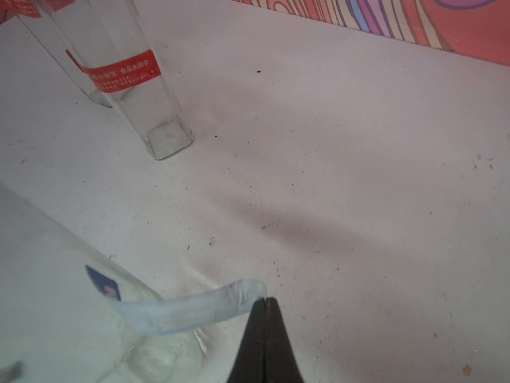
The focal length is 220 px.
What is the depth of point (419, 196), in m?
0.237
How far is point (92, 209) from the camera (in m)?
0.242
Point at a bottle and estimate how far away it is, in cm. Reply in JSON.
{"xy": [92, 15], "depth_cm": 14.7}
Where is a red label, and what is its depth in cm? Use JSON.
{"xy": [117, 77], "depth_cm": 17.9}
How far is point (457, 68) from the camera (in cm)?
32.6
